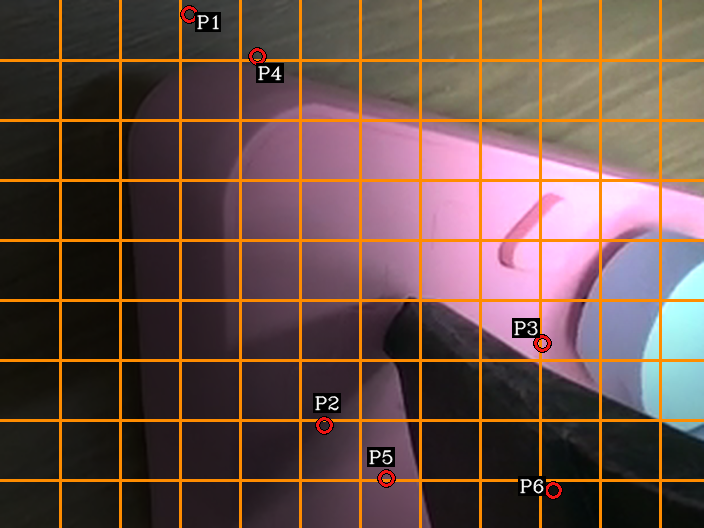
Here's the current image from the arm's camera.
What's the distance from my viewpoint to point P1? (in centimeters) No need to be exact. 16
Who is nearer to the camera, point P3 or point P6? point P6
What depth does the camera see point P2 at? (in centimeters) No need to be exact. 15
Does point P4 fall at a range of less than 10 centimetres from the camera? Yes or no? No
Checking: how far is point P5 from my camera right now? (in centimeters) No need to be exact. 16
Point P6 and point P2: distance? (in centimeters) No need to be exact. 7
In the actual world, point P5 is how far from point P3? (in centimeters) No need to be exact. 4
